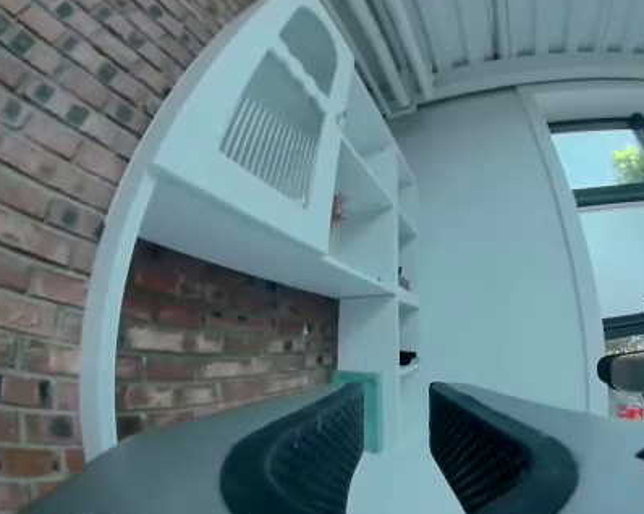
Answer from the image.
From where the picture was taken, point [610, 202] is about 0.81 m away.
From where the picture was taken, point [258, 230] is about 0.37 m away.
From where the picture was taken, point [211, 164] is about 0.28 m away.
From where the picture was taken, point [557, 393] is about 0.61 m away.
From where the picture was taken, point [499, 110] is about 1.16 m away.
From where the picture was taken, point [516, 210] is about 0.93 m away.
